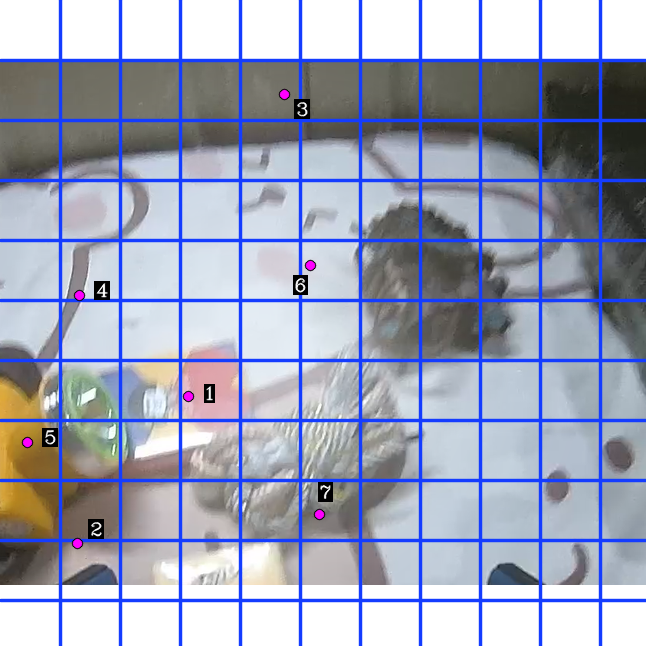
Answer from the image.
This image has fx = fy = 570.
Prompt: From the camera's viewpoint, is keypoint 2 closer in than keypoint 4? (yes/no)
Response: Yes.

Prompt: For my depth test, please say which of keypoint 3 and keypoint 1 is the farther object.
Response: Keypoint 3.

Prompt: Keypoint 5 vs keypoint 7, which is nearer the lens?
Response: Keypoint 5.

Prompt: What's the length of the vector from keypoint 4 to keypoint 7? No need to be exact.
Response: 22cm.

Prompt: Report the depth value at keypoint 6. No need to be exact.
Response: 37cm.

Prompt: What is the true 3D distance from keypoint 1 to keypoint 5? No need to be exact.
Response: 8cm.

